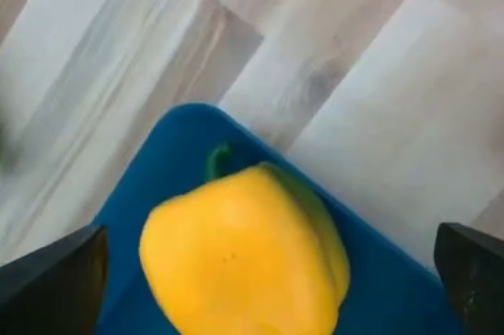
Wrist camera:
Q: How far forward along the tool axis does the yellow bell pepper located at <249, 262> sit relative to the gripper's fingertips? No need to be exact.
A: About 0.04 meters.
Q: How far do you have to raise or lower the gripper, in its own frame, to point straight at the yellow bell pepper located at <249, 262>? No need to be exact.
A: Down by 0.03 meters.
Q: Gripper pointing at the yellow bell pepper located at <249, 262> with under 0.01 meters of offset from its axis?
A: no
